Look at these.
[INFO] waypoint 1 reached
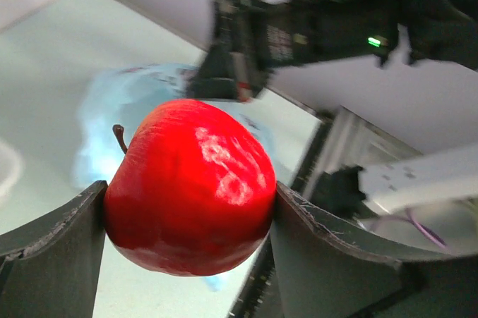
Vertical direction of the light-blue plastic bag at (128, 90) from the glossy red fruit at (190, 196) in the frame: up
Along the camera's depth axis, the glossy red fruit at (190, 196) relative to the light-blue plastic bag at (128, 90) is closer.
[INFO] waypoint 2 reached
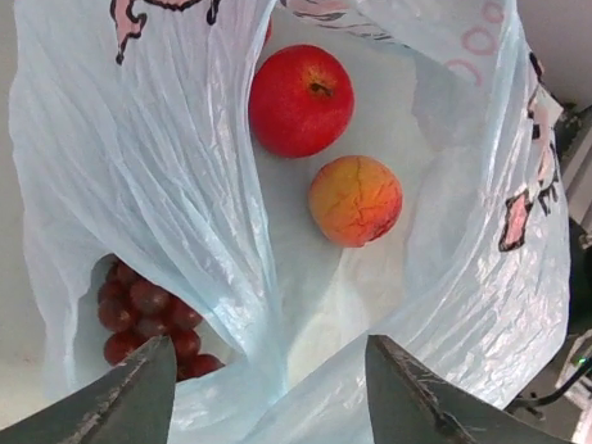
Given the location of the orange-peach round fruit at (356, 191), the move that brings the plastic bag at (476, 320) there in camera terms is 0.3 in left, 2.9 in up and 8.0 in forward.
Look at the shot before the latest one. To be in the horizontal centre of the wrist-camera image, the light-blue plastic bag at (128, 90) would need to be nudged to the right.
